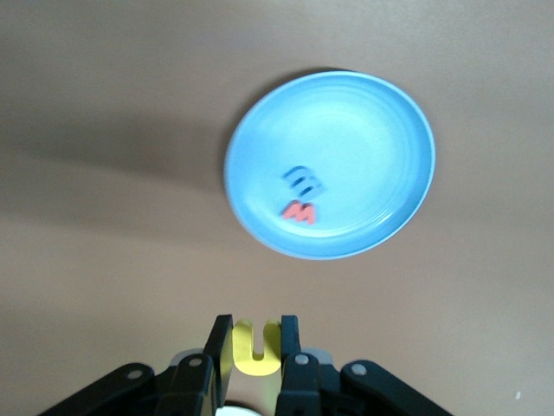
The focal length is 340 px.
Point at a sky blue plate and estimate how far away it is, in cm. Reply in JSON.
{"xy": [330, 162], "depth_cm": 33.0}
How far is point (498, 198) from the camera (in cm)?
36.0
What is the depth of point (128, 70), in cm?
28.6
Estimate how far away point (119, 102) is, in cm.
30.1
